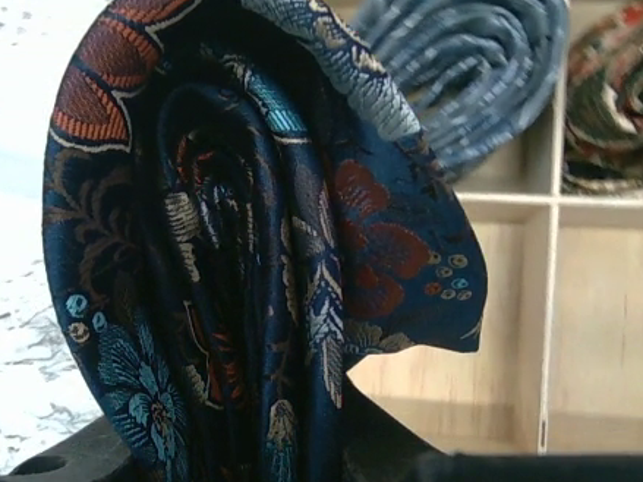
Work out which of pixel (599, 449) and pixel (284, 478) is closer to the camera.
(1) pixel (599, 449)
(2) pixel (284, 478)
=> 2
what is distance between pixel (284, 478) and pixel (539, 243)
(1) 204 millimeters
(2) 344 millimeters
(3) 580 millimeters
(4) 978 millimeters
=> 1
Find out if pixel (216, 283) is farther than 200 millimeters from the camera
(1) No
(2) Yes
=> 1
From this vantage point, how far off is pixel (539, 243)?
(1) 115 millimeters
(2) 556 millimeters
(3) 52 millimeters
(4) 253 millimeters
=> 4
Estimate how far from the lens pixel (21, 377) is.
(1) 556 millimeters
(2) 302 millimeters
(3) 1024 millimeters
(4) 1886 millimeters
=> 2
